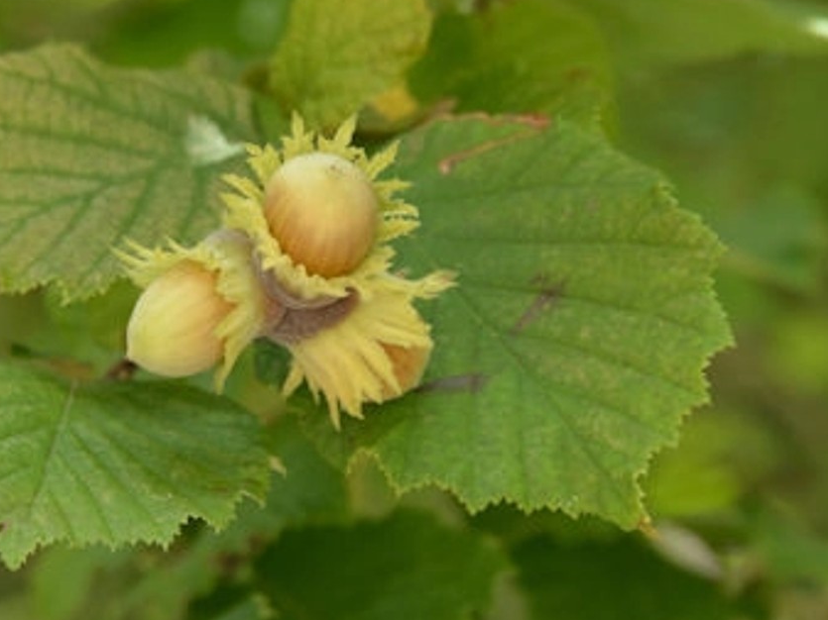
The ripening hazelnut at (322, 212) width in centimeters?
1.6 centimetres
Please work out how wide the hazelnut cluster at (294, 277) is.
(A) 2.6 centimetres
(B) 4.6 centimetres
B
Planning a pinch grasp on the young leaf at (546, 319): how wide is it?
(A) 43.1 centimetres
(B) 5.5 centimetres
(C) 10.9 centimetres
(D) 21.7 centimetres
B
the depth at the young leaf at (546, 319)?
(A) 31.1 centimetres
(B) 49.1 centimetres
B
